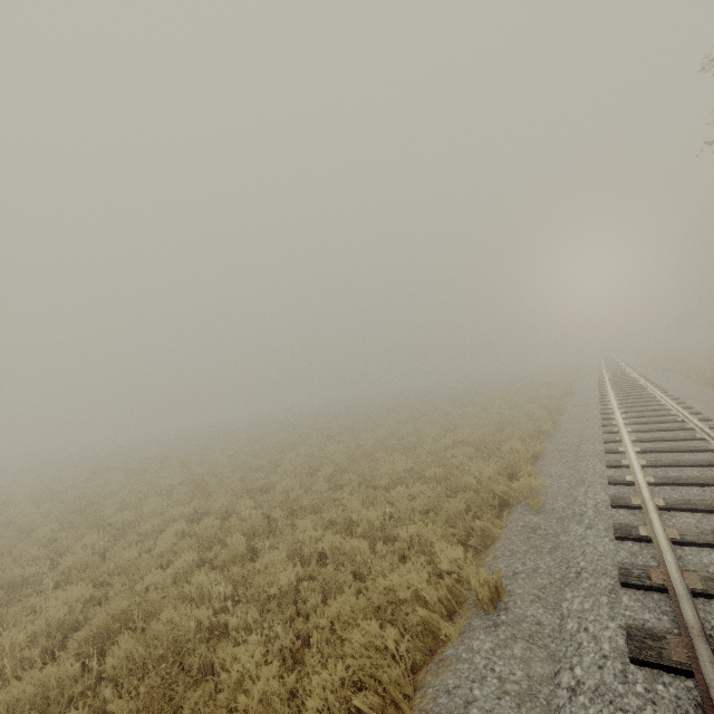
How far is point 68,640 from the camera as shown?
5.41 m

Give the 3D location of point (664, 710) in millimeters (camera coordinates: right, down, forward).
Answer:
(2149, 2469, 2496)

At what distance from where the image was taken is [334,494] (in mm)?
9898

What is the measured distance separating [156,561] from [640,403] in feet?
54.4

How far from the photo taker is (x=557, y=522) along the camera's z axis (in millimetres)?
5746

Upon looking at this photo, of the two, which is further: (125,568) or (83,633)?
(125,568)

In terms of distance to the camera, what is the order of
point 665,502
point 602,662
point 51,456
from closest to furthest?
point 602,662
point 665,502
point 51,456

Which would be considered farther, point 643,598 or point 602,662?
point 643,598

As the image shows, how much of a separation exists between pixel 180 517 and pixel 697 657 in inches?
417

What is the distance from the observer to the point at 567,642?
333 cm

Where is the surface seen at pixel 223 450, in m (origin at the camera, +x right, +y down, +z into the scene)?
(-8.18, 5.72, 21.91)

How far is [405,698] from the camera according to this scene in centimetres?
349

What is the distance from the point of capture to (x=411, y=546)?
20.6ft

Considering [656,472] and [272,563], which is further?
[656,472]

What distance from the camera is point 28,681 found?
398 cm

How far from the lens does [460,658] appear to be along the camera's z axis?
135 inches

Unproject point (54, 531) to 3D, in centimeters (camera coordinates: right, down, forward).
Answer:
(-922, 531, 1087)

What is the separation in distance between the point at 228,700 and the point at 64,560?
609cm

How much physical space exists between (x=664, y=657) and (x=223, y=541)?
7.81 metres

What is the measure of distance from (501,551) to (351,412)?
27.5 metres

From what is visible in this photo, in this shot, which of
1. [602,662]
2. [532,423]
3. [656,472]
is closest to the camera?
[602,662]

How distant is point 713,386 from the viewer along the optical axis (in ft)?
56.4
